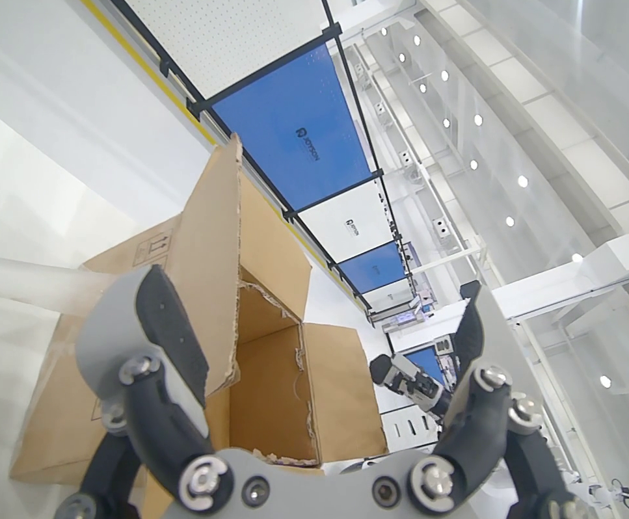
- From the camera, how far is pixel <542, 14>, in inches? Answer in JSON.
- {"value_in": 185.7}
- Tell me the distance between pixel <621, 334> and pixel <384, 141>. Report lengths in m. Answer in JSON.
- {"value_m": 5.732}
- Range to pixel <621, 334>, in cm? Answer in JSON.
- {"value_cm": 479.9}
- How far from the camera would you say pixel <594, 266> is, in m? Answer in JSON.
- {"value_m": 4.538}
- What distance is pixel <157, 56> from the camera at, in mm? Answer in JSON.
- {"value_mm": 1995}
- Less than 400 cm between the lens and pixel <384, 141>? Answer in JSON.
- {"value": false}
